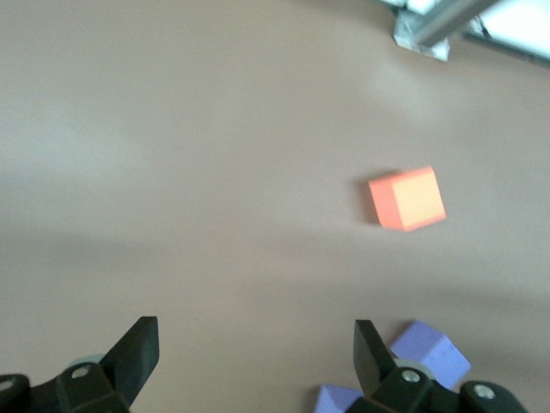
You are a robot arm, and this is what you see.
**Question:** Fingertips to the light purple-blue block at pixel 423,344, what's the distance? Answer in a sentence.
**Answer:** Right now, the light purple-blue block at pixel 423,344 is 36.1 cm from the gripper tips.

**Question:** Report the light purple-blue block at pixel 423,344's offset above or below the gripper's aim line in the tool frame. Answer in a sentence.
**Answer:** The up/down move of the end effector in its own frame that lines it up with the light purple-blue block at pixel 423,344 is 14.0 cm down.

